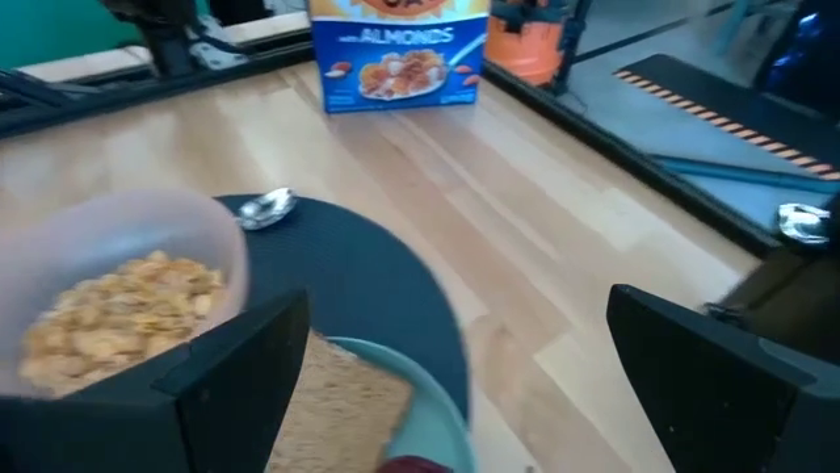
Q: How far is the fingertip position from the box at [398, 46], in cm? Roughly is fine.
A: Close to 44 centimetres.
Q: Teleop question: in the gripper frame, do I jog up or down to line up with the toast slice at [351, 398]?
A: To aim directly at the toast slice at [351, 398], the end effector must shift, in its own frame, down.
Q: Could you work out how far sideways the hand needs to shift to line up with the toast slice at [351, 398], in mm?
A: Roughly 52 millimetres to the left.
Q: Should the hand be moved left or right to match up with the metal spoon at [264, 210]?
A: Left for the metal spoon at [264, 210].
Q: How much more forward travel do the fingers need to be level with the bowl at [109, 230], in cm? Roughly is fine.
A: 22 centimetres more.
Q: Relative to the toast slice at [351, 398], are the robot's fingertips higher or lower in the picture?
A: The robot's fingertips are higher in the picture.
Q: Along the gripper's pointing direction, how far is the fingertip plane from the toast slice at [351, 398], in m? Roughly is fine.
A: 0.12 metres forward.
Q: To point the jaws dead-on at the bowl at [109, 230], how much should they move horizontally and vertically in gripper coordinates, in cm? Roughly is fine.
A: In the tool frame, pointing the fingers straight at the bowl at [109, 230] calls for a shift of 26 centimetres to the left and 6 centimetres down.
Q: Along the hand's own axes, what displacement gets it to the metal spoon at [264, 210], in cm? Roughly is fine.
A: The fingertips will meet the metal spoon at [264, 210] after a gripper-frame move of 15 centimetres to the left, 7 centimetres down and 28 centimetres forward.
